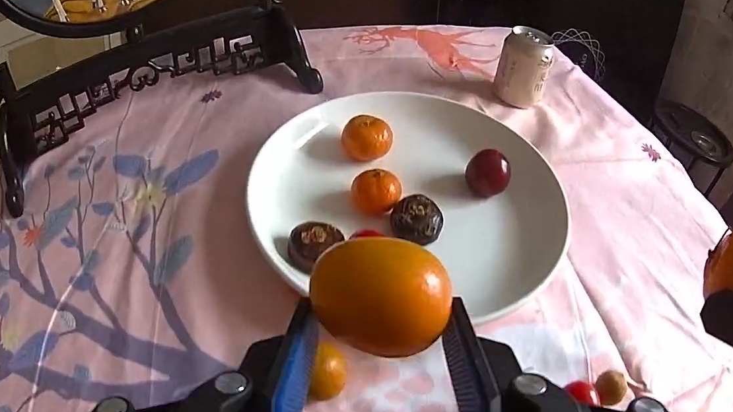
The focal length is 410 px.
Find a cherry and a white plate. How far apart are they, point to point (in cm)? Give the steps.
Cherry: at (486, 170), depth: about 32.6 cm
White plate: at (501, 247), depth: about 30.7 cm
Offset across the image: about 6.2 cm
Depth offset = 32.6 - 30.7 = 1.9 cm
Total distance = sqrt(offset across the image^2 + depth offset^2) = sqrt(6.2^2 + 1.9^2) = 6.5 cm
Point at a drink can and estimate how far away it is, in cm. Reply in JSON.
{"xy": [527, 57], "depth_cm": 42.2}
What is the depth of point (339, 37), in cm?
56.9
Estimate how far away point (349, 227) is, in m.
0.31
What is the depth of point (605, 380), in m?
0.22
